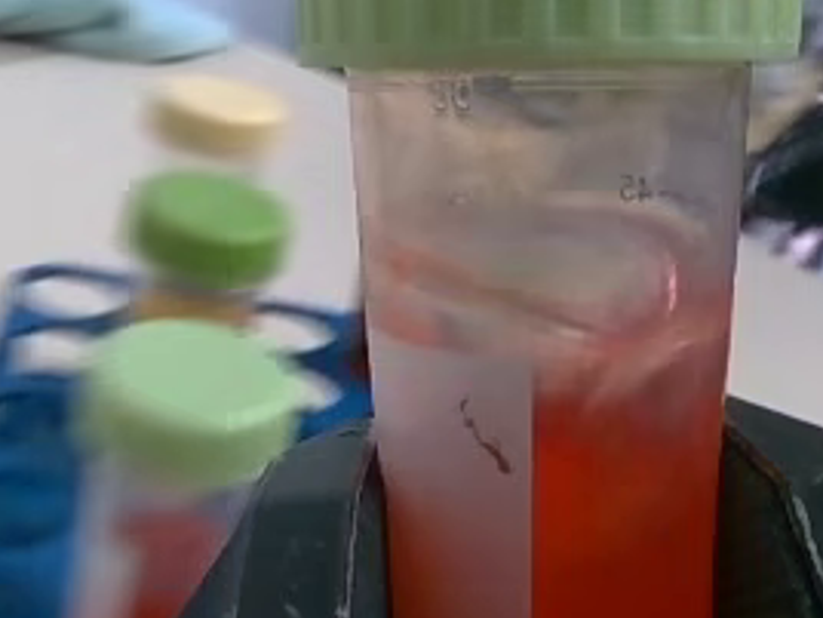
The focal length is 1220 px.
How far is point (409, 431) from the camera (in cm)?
8.0
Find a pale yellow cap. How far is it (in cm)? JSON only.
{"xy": [201, 115], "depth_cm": 30.9}
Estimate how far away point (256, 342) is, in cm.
20.7
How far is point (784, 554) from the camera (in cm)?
7.3
